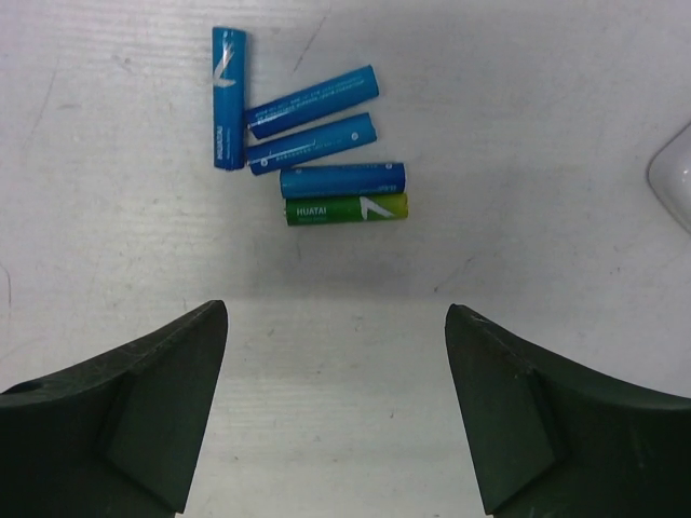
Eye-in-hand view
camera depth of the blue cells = 138 mm
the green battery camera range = 148 mm
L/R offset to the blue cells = 7 mm to the left
